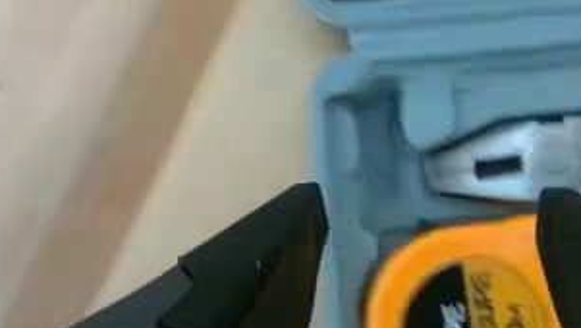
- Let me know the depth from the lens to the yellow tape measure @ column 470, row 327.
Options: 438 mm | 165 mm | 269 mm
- 165 mm
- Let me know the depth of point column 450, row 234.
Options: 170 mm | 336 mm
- 170 mm
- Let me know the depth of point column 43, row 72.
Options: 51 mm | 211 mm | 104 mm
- 211 mm
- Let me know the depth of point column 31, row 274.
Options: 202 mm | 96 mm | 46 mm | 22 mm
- 202 mm
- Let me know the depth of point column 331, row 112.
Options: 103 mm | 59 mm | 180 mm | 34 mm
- 180 mm
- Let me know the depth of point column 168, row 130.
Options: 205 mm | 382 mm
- 205 mm
